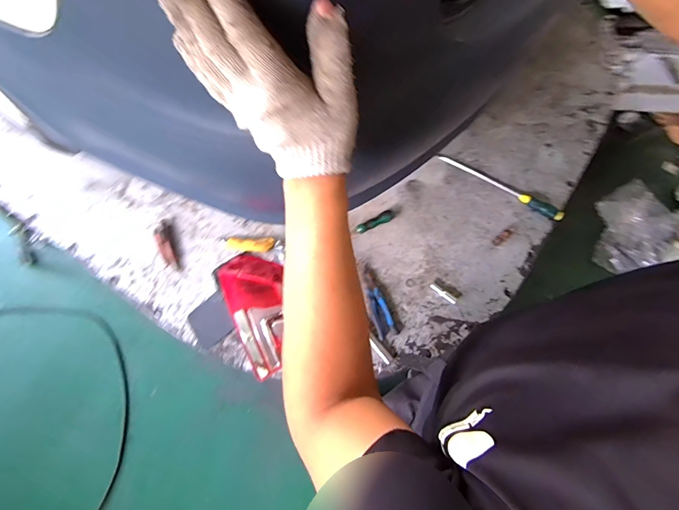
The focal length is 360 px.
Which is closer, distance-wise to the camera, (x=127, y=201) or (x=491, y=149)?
(x=127, y=201)

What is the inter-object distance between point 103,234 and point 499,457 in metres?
1.10

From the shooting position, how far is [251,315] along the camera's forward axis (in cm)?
85.3

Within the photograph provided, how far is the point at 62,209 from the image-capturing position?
3.322 feet

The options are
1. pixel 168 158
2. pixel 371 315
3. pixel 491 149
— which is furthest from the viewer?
pixel 491 149

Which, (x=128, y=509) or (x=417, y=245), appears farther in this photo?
(x=128, y=509)

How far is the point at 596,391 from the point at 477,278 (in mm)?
859

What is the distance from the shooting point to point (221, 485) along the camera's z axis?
1530 mm

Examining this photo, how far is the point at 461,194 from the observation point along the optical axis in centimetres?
110.5

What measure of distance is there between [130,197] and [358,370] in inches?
36.42

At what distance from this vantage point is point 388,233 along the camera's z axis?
1042 millimetres

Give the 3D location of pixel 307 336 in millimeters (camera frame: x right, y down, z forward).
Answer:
(-30, 77, 346)

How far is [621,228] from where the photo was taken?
1.64 m

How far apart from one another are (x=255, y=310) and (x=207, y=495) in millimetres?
1110

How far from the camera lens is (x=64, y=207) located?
101.4cm

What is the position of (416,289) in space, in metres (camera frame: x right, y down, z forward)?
(0.211, 0.095, 1.005)

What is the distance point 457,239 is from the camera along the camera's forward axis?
41.66 inches

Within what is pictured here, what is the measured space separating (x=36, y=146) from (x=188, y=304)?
26.07 inches

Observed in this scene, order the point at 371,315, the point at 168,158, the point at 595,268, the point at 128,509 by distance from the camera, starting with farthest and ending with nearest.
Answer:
the point at 595,268 → the point at 128,509 → the point at 371,315 → the point at 168,158

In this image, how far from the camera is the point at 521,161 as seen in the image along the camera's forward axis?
1152mm

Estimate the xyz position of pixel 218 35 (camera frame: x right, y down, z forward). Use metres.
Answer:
(-0.090, -0.163, 0.270)

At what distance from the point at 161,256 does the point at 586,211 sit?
1761mm

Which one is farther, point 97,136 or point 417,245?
point 417,245
